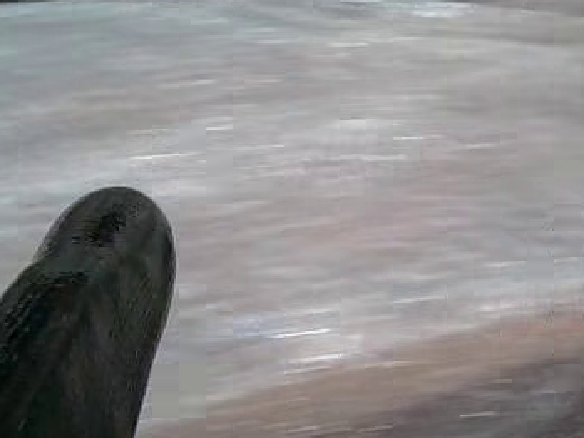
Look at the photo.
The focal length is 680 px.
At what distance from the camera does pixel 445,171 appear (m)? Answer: 0.227
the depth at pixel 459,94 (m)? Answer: 0.260
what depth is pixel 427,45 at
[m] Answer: 0.285
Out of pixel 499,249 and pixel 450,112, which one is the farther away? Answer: pixel 450,112
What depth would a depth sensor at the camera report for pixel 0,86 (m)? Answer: 0.251
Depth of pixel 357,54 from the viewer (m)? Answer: 0.275
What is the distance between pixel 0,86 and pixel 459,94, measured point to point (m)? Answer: 0.171
